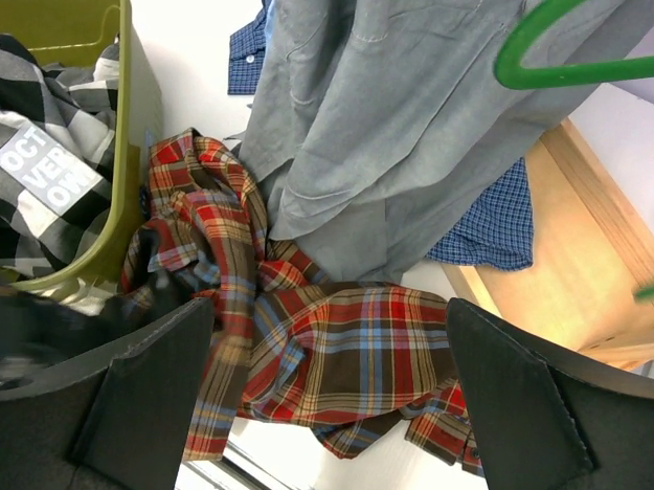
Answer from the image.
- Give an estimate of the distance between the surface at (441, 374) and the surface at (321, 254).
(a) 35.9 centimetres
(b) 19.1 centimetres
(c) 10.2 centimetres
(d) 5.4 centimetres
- (b) 19.1 centimetres
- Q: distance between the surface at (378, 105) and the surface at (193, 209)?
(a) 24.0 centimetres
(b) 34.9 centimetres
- (a) 24.0 centimetres
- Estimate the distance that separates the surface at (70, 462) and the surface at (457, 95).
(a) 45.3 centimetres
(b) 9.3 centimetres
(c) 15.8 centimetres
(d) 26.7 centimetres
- (d) 26.7 centimetres
